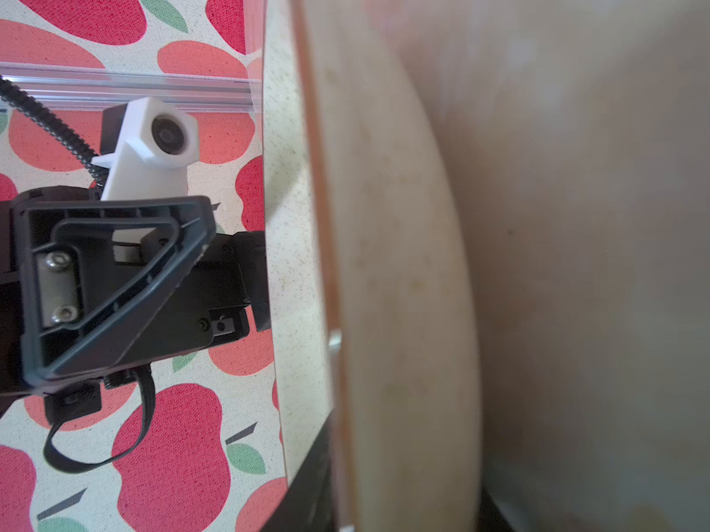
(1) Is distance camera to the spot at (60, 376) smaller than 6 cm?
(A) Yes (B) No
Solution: B
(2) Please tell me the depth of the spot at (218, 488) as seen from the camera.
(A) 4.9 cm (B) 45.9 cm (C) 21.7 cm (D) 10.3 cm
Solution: B
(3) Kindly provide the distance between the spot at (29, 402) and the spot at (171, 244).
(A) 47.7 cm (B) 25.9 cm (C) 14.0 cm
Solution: A
